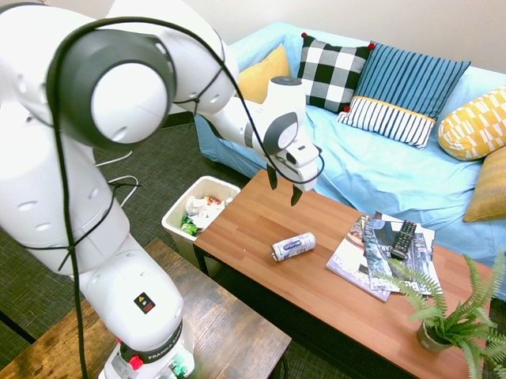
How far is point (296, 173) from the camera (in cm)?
76.1
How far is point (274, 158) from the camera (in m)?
0.81
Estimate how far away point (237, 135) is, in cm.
63.9
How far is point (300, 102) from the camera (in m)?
0.67
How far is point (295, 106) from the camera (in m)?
0.66
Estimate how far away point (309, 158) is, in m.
0.73
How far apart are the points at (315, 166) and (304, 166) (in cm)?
3.5
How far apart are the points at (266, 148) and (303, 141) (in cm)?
13.9
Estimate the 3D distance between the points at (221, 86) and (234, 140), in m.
0.24
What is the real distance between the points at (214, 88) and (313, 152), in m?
0.37
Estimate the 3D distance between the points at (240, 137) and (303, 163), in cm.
17.1
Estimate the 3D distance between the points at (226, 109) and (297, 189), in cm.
29.6
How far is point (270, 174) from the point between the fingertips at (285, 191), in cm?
6.3
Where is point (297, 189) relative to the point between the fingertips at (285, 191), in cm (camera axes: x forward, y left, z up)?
-7.2, -2.6, 0.5
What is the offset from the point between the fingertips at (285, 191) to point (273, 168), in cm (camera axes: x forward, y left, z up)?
-2.6, 3.6, 6.4
